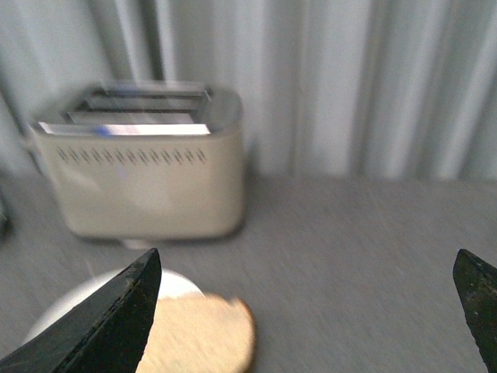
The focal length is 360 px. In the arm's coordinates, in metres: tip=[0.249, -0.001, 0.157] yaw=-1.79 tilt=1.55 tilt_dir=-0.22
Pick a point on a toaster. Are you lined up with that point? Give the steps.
Toaster: at (141, 158)
Spot straight below the gripper: below the picture
Error right in the picture ≈ -0.158 m
Error up in the picture ≈ 0.294 m
Picture right, in the arm's axes = (cos(yaw), sin(yaw)) = (cos(-1.79), sin(-1.79)) = (-0.217, -0.976)
Picture up, in the arm's axes = (-sin(yaw), cos(yaw)) = (0.976, -0.217)
Move = error right · picture right + error up · picture up = -0.158 · (-0.217, -0.976) + 0.294 · (0.976, -0.217) = (0.321, 0.090) m
New position = tip + move = (0.249, -0.001) + (0.321, 0.090) = (0.570, 0.089) m
Length of the move = √(0.321² + 0.090²) = 0.333 m
Lined up (within 0.02 m)? 0.333 ≥ 0.02, so no
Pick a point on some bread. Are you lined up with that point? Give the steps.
Bread: at (200, 346)
Spot straight below the gripper: below the picture
Error right in the picture ≈ -0.072 m
Error up in the picture ≈ 0.137 m
Picture right, in the arm's axes = (cos(yaw), sin(yaw)) = (cos(-1.79), sin(-1.79)) = (-0.217, -0.976)
Picture up, in the arm's axes = (-sin(yaw), cos(yaw)) = (0.976, -0.217)
Move = error right · picture right + error up · picture up = -0.072 · (-0.217, -0.976) + 0.137 · (0.976, -0.217) = (0.149, 0.041) m
New position = tip + move = (0.249, -0.001) + (0.149, 0.041) = (0.398, 0.040) m
Length of the move = √(0.149² + 0.041²) = 0.155 m
Lined up (within 0.02 m)? 0.155 ≥ 0.02, so no
